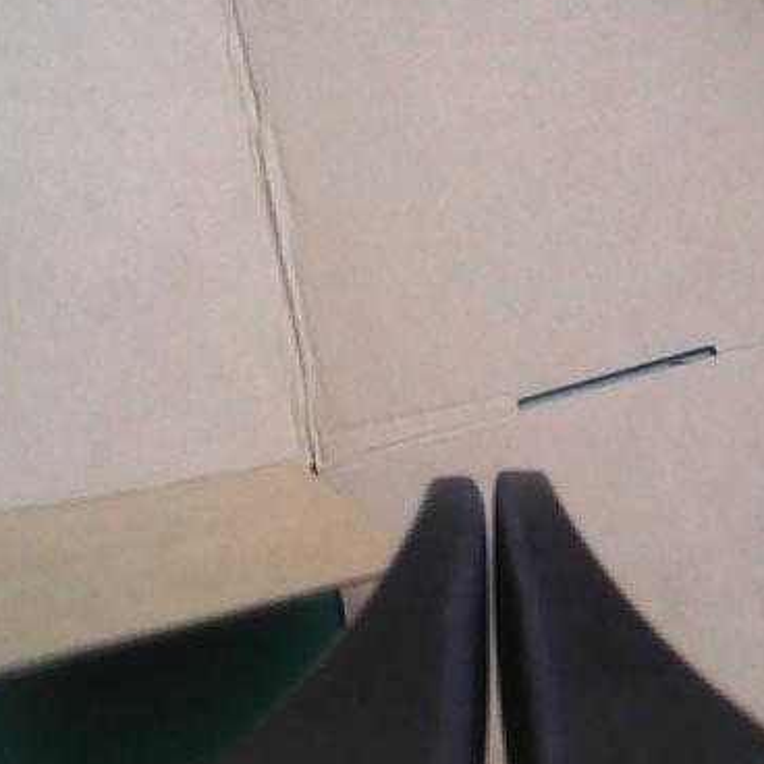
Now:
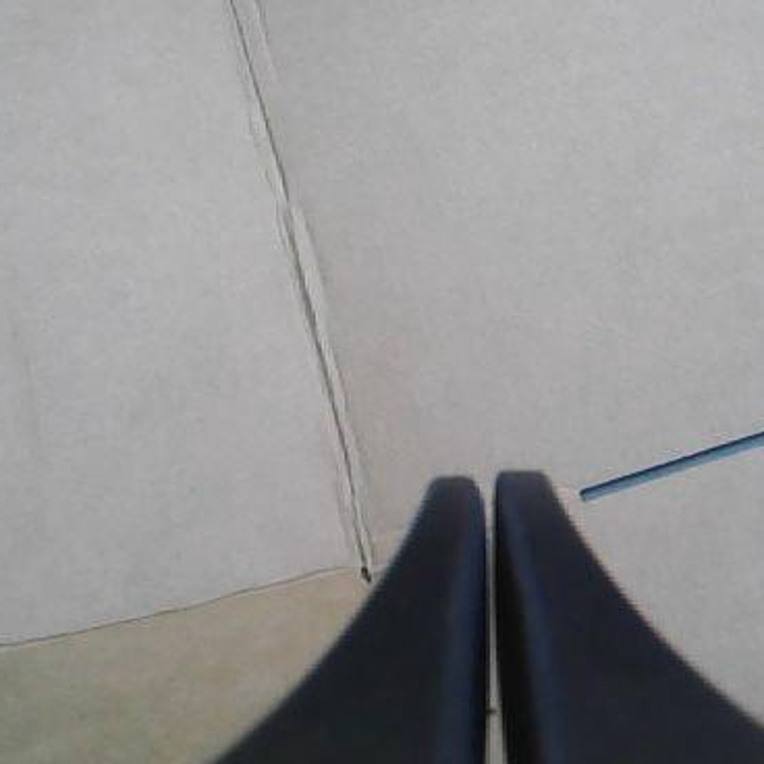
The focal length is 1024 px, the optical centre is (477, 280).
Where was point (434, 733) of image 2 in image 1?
on the gripper
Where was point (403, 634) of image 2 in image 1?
on the gripper
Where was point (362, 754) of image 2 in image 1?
on the gripper
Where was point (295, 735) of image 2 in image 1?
on the gripper
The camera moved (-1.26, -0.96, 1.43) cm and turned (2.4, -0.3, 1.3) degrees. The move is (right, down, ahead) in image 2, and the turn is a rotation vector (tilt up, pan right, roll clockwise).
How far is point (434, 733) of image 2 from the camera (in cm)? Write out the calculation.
Match in image 1: it moves with the camera, so can't triangulate
Depth by eye ~ 6.8 cm
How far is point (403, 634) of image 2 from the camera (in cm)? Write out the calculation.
Match in image 1: it moves with the camera, so can't triangulate
Depth by eye ~ 8.3 cm
